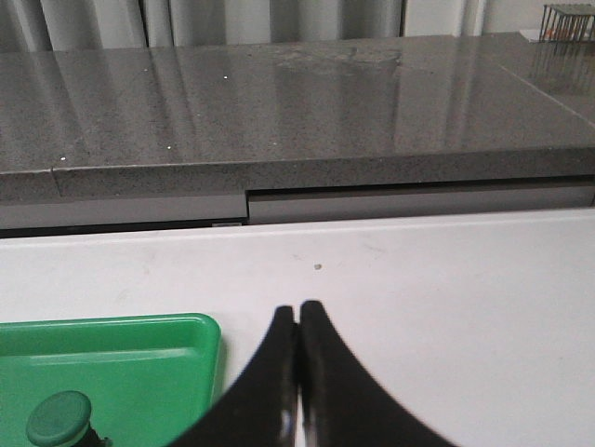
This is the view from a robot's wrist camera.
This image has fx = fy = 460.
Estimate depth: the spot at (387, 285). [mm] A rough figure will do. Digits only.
507
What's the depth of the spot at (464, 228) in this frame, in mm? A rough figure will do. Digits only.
596
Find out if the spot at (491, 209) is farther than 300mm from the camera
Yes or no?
Yes
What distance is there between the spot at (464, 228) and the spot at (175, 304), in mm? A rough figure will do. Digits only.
371
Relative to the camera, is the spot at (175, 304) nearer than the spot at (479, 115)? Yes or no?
Yes
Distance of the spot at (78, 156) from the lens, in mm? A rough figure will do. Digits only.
580
